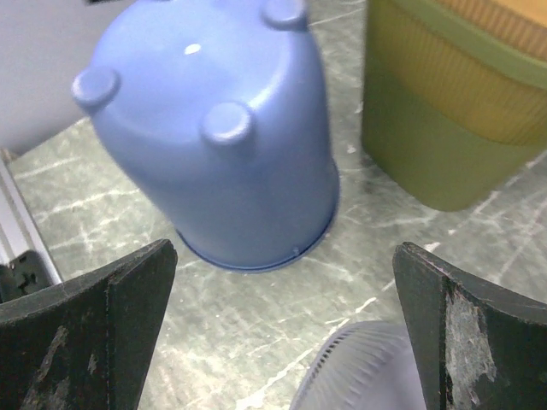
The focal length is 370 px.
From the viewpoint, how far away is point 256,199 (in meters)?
0.320

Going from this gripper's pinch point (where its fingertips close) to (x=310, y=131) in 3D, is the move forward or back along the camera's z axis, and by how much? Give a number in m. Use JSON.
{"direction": "forward", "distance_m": 0.154}

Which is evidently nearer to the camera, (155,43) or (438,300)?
(438,300)

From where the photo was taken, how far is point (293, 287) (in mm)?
480

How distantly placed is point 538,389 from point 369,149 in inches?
18.98

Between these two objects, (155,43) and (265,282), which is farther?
(265,282)

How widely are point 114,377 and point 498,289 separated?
0.105 m

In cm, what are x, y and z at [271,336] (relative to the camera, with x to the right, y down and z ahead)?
(-0.2, 16.3, 46.3)

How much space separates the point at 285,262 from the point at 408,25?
0.313 metres

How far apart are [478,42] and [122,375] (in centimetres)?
26.3

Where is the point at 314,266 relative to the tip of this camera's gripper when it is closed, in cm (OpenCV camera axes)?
(5.1, 6.2, 33.8)

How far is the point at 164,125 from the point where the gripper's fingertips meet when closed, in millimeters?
162

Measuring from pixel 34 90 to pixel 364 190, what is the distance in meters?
0.509

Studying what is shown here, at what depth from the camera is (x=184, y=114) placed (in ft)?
0.880

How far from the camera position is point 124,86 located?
28.3 centimetres

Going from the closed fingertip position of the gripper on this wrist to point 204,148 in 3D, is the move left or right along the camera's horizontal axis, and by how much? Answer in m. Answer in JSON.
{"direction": "left", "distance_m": 0.052}

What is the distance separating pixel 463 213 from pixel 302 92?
32.9 centimetres

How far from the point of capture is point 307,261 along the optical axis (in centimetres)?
49.1

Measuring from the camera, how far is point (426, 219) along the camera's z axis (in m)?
0.490

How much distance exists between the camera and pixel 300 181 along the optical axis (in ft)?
1.114

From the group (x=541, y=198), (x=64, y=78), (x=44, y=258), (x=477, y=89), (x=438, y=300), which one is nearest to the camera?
(x=438, y=300)

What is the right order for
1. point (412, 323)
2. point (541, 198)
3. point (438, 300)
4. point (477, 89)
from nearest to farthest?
point (438, 300) < point (412, 323) < point (477, 89) < point (541, 198)

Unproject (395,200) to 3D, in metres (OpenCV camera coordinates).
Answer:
(0.170, -0.007, 0.505)

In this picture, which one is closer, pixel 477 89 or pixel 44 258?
pixel 477 89

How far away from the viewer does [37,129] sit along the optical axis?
62.3 cm

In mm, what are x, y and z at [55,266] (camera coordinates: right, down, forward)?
(-301, 86, 530)

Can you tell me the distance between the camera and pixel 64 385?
0.083m
